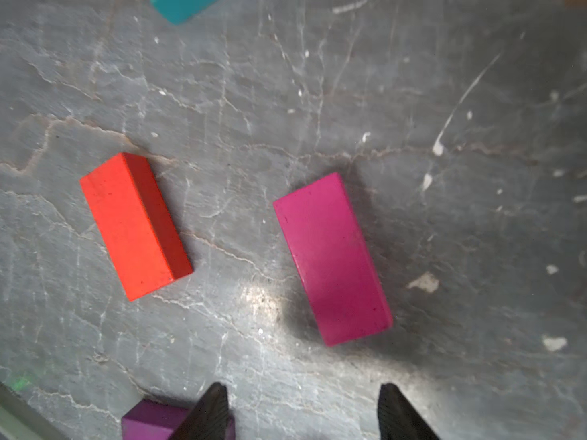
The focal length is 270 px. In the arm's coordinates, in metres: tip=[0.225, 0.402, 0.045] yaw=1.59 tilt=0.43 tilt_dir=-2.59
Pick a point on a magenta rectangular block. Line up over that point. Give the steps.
Magenta rectangular block: at (331, 258)
Where the gripper would land: (326, 349)
Error right in the image ~ 0.004 m
Error up in the image ~ 0.043 m
Image right, in the arm's axes = (cos(yaw), sin(yaw)) = (cos(1.59), sin(1.59)) = (-0.019, 1.000)
Image up, in the arm's axes = (-sin(yaw), cos(yaw)) = (-1.000, -0.019)
Move = error right * image right + error up * image up = 0.004 * (-0.019, 1.000) + 0.043 * (-1.000, -0.019) = (-0.043, 0.003) m
Target = tip + move = (0.225, 0.402) + (-0.043, 0.003) = (0.182, 0.405) m
Length of the move = sqrt((-0.043)**2 + 0.003**2) = 0.043 m
Lined up already (within 0.02 m)? 0.043 >= 0.02, so no
